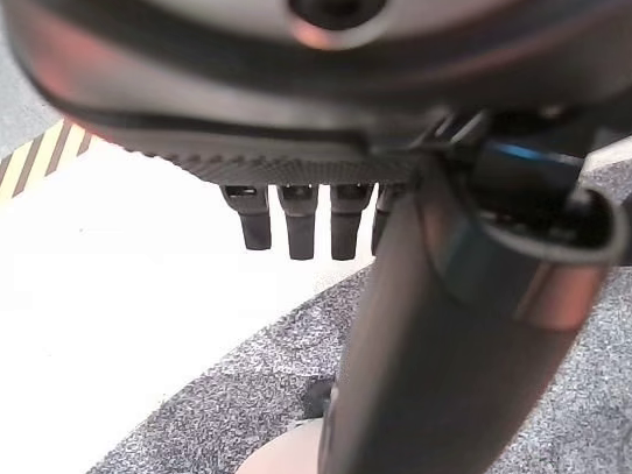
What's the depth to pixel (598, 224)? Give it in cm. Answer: Approximately 5.9cm.
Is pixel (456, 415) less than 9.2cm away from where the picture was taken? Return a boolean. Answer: True
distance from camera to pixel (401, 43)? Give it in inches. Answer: Approximately 2.0in.
